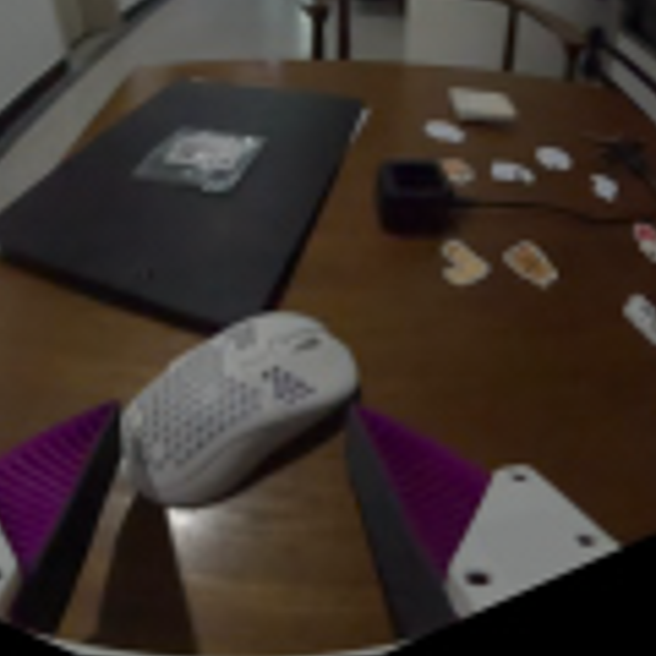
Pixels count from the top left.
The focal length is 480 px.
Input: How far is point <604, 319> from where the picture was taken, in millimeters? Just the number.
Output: 283
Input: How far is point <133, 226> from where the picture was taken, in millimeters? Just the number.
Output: 300
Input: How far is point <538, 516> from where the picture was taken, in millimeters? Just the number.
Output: 96
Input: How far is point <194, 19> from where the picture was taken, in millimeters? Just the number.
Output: 2978
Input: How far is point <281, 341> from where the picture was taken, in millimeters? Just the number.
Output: 227
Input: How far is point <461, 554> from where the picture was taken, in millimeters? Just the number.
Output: 87
